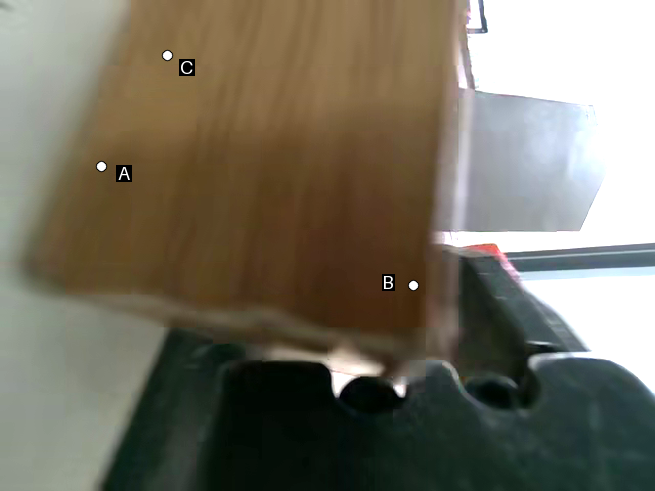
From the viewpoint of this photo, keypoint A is 85 millimetres away.
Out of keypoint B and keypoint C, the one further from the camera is keypoint C.
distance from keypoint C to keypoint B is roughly 74 millimetres
